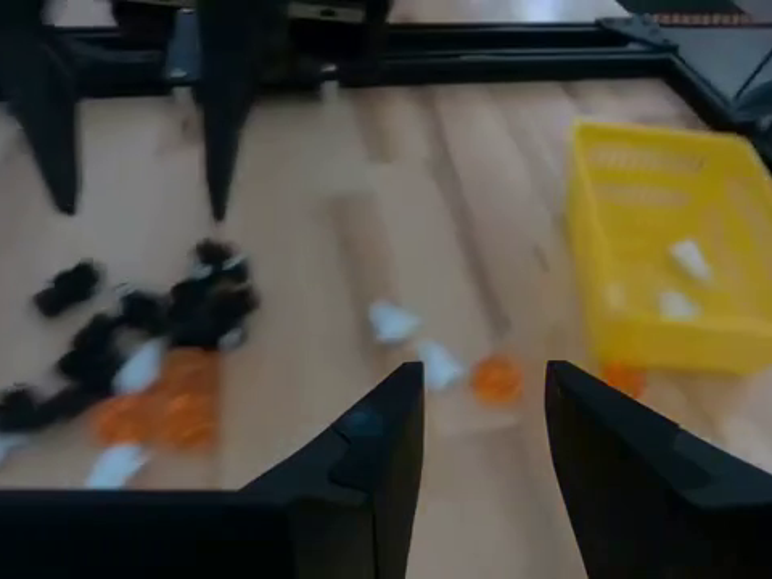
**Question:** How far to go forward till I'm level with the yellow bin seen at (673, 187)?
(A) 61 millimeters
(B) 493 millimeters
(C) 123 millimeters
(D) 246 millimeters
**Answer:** D

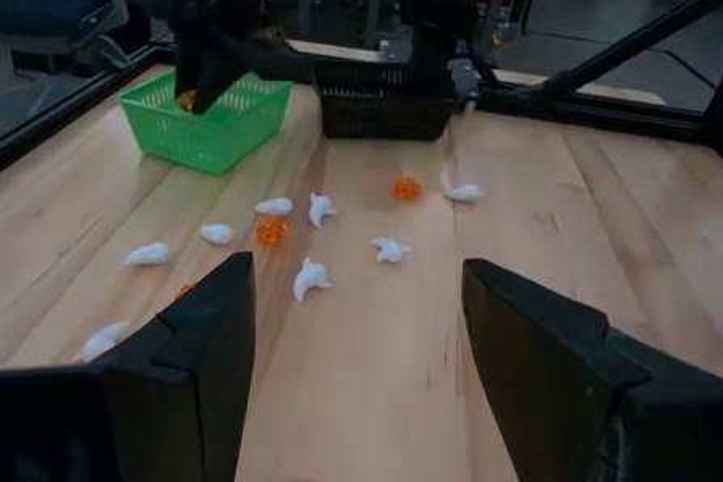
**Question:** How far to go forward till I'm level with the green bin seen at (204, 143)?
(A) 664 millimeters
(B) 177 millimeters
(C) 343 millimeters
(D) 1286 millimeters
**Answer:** C

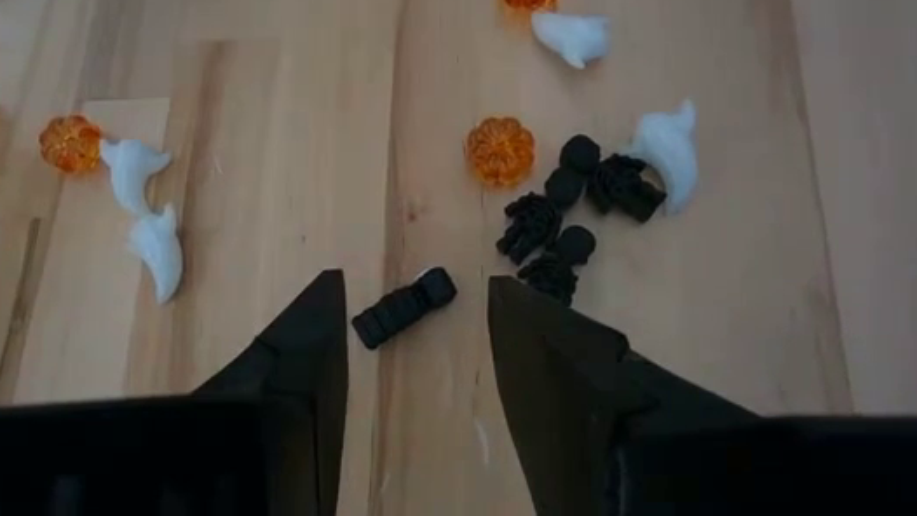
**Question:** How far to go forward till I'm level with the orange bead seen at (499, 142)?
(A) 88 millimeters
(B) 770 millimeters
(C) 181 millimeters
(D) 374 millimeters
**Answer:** A

